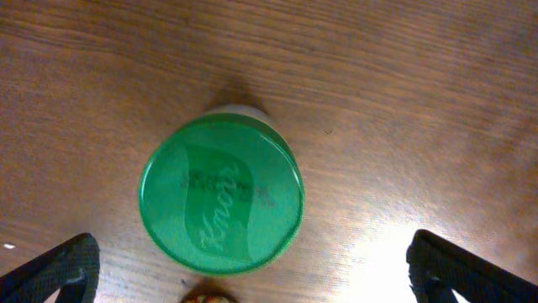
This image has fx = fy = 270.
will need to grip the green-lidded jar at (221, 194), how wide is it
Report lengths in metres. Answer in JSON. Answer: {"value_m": 0.065}
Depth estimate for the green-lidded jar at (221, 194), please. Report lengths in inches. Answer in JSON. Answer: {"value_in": 4.1}
